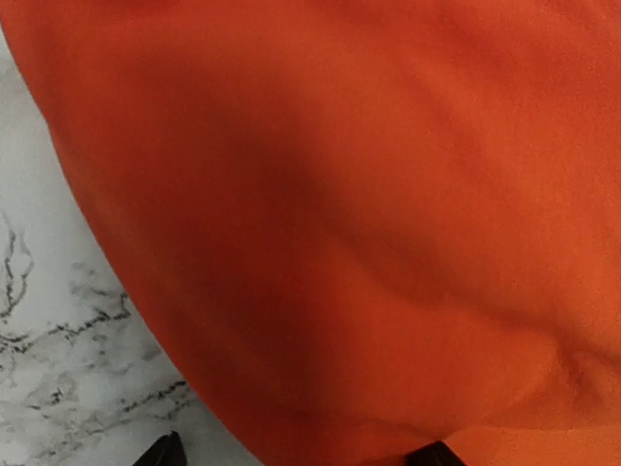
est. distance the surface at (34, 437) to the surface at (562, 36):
7.3 in
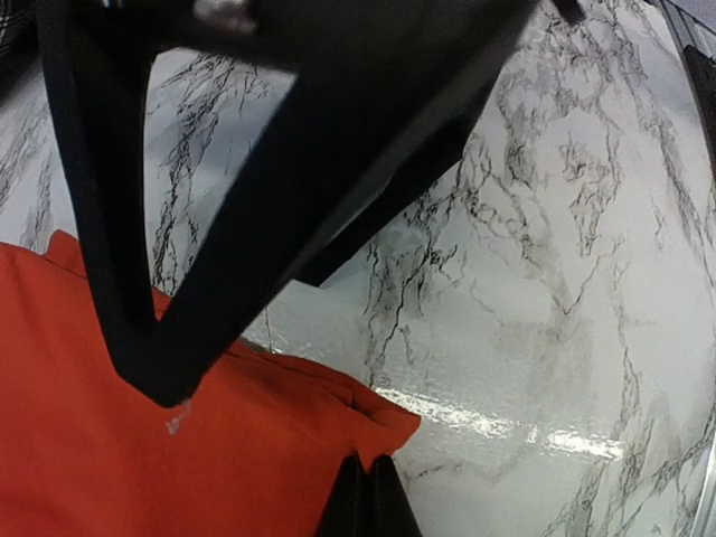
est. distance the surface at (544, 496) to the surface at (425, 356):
3.3 in
